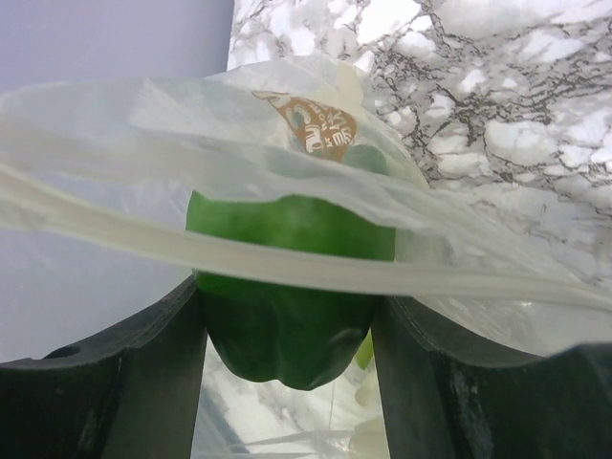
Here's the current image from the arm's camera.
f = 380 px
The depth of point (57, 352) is 3 inches.
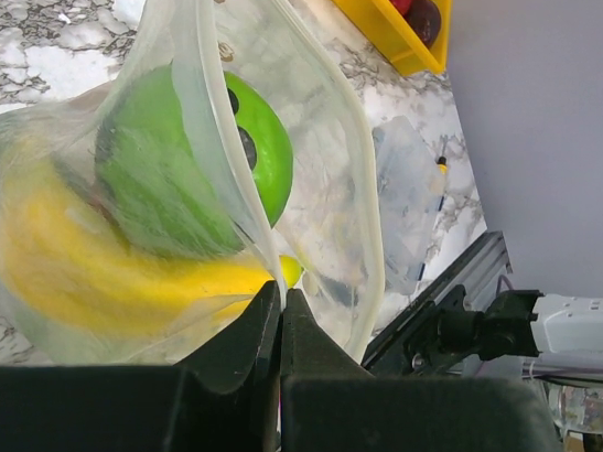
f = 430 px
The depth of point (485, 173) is 33 inches.
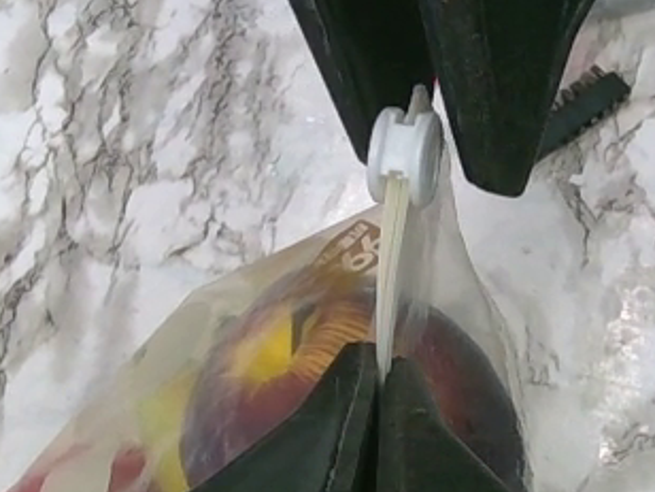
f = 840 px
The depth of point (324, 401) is 5 inches.
